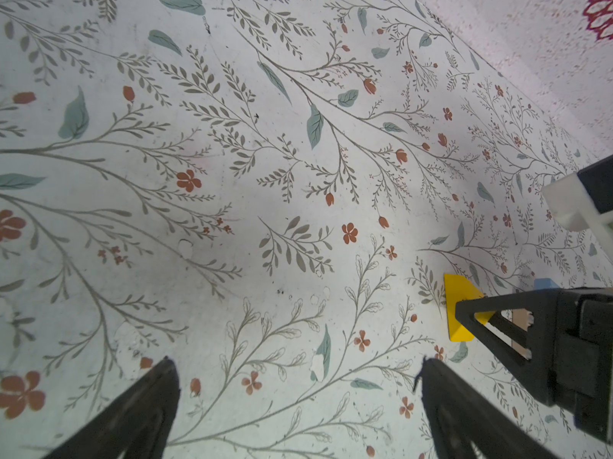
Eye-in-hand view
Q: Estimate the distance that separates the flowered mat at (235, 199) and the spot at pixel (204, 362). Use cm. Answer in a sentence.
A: I'd say 9.9 centimetres.
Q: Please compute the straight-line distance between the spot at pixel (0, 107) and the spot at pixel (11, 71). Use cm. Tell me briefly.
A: 2.2 centimetres
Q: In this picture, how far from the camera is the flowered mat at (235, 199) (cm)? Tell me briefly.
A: 18.1 centimetres.
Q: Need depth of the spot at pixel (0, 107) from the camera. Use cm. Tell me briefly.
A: Somewhere near 13.6 centimetres.
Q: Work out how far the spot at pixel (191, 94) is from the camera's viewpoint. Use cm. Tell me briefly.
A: Estimated at 18.3 centimetres.
